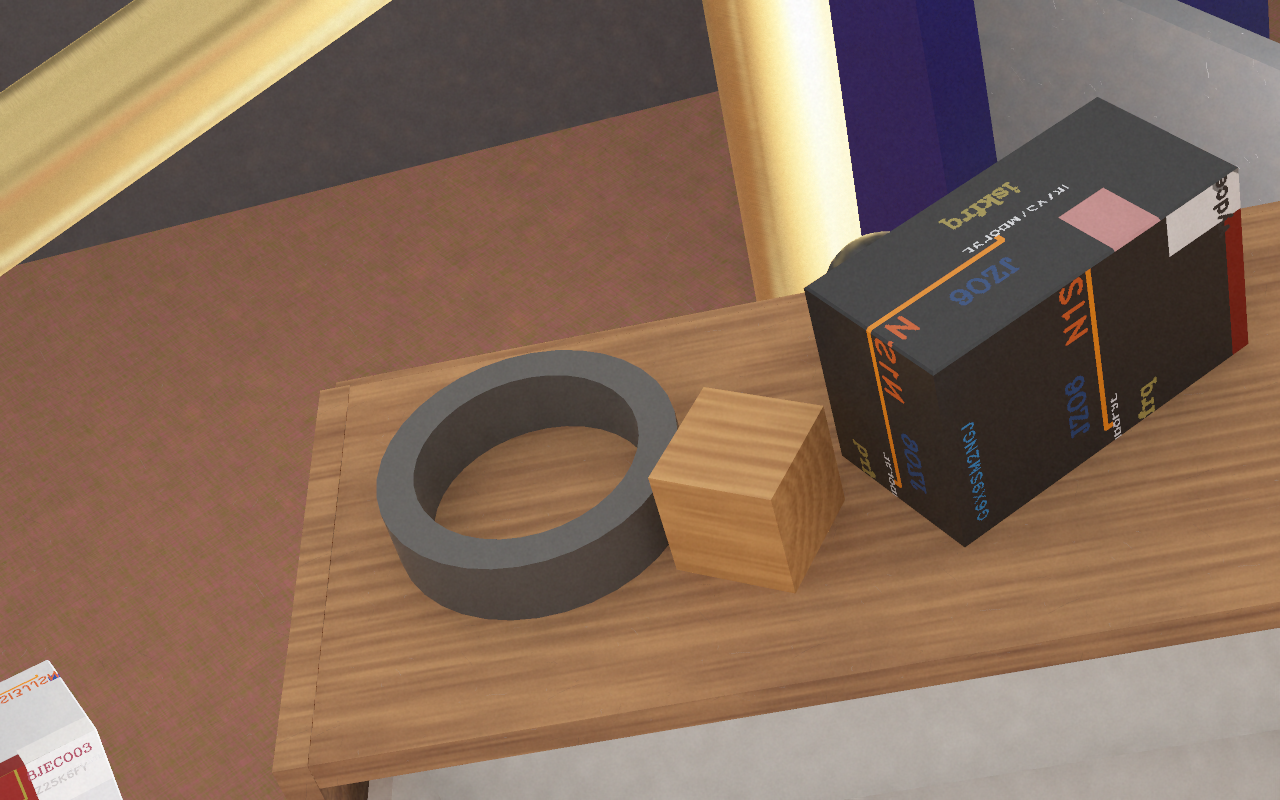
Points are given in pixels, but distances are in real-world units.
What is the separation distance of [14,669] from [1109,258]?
233.5 centimetres

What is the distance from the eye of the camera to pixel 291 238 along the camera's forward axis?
332.3cm

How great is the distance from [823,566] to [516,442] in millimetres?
131

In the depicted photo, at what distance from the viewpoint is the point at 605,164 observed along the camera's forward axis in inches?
129.13

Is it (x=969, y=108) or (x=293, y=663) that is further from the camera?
(x=969, y=108)

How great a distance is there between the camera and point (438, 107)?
332.6 cm

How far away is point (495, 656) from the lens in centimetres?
68.8

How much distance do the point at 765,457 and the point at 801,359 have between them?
9.9 cm

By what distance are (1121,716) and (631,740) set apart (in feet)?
0.541

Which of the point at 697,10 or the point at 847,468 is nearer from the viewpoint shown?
the point at 847,468

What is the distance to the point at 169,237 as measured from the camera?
3.399 metres

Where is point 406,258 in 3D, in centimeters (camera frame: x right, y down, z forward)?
(-34.1, -20.7, 321.8)

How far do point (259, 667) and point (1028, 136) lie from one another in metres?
1.451

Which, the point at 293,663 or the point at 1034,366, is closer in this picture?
the point at 1034,366

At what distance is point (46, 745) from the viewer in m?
1.022

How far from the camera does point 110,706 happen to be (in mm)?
2675

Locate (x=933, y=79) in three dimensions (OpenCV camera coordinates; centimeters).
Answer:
(29.3, -32.0, 219.6)

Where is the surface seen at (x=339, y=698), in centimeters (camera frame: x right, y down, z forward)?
(-9.4, 9.4, 69.0)

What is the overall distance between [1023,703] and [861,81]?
5.353ft

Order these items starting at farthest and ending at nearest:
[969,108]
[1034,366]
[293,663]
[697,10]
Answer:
[697,10] → [969,108] → [293,663] → [1034,366]

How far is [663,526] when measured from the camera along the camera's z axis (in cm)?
68.5

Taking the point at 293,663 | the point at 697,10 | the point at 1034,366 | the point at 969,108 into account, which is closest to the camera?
the point at 1034,366

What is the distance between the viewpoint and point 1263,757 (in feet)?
2.427
